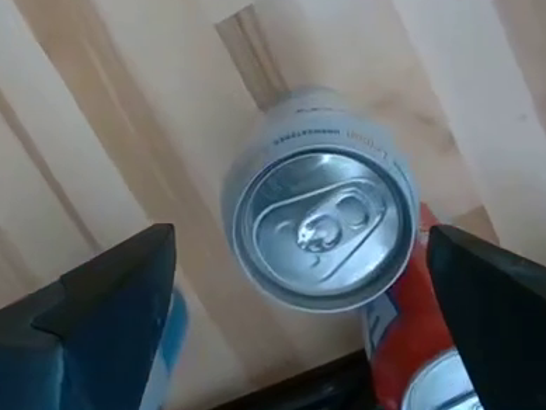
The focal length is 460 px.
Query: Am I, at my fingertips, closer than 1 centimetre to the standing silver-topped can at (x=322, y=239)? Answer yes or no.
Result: no
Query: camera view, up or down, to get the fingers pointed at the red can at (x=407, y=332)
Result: down
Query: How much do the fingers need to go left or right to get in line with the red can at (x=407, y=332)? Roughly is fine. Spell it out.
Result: right four centimetres
